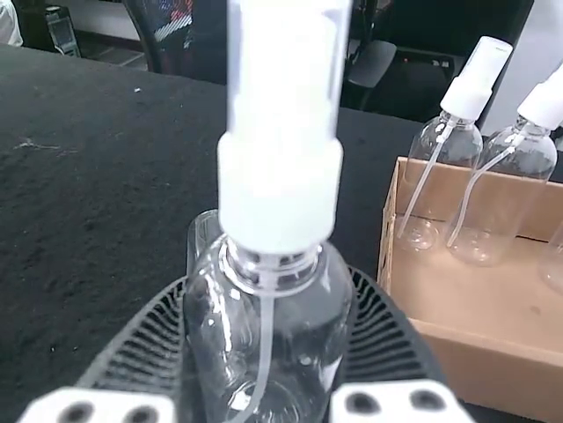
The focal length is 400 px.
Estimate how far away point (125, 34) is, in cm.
230.4
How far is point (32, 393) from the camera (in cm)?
20.5
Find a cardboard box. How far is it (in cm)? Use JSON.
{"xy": [489, 322], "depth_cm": 23.7}
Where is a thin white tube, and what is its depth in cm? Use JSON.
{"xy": [519, 138], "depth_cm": 23.6}
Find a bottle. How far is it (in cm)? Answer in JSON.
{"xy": [450, 140], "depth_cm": 24.2}
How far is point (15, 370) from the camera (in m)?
0.214
